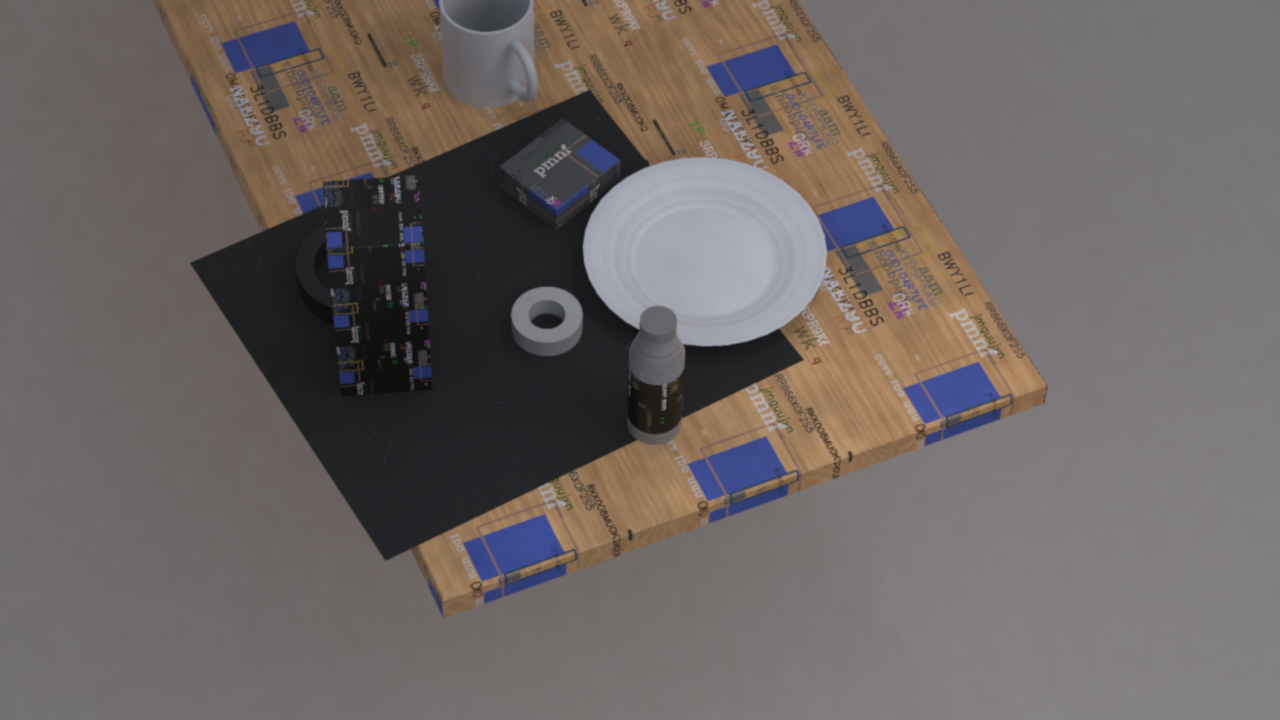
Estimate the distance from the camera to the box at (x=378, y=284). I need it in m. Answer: Roughly 2.41 meters.
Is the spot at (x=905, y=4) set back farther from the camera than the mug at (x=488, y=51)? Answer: Yes.
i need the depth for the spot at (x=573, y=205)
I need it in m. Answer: Roughly 2.64 meters.
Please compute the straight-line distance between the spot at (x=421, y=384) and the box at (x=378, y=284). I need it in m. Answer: Roughly 0.14 meters.
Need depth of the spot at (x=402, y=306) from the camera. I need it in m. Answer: Roughly 2.44 meters.
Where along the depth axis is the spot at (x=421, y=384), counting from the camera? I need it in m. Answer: Roughly 2.52 meters.
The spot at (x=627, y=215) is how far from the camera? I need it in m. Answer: Roughly 2.64 meters.
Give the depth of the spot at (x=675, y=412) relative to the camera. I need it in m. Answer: Roughly 2.48 meters.
